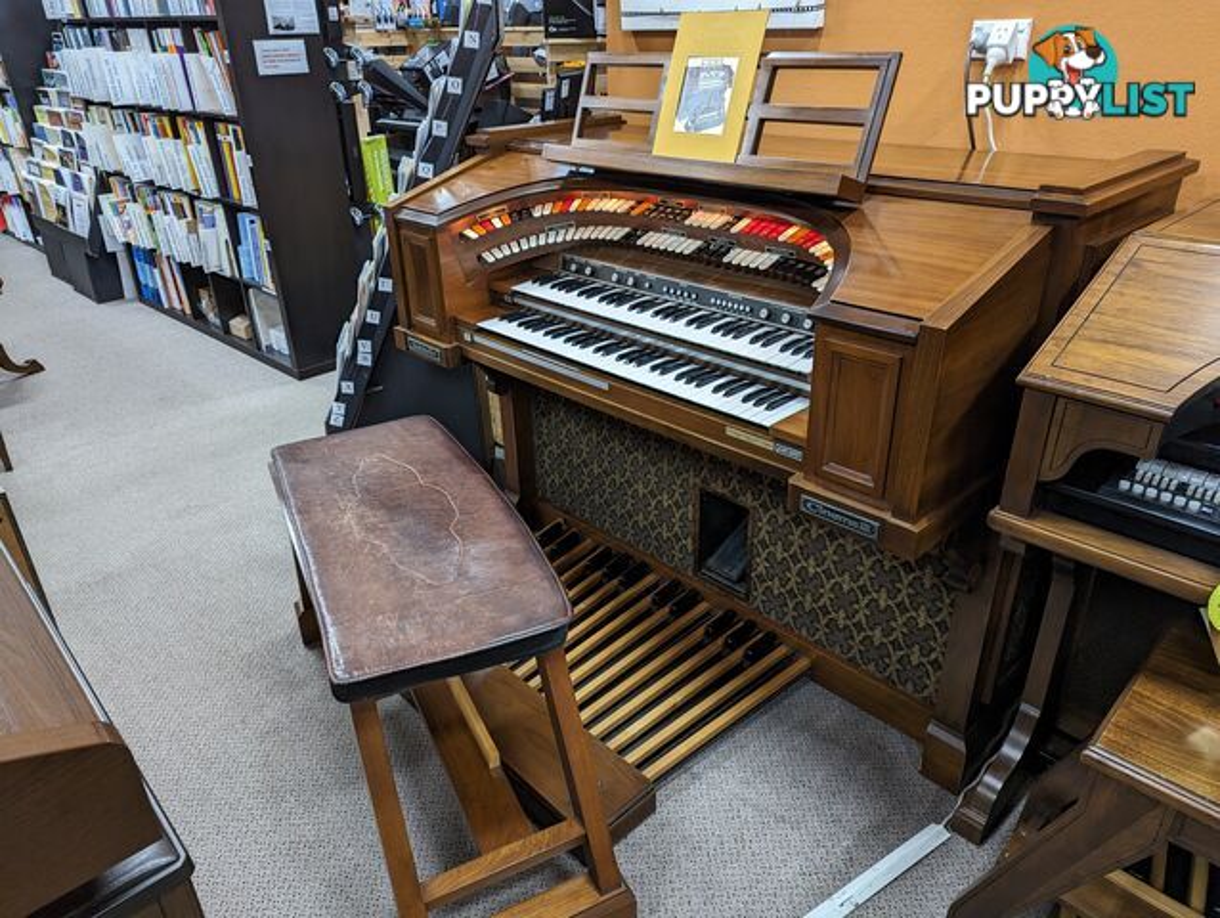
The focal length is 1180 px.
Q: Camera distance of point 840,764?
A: 2.37 meters
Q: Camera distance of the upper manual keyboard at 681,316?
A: 2.38 meters
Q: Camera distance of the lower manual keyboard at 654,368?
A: 2.30 meters
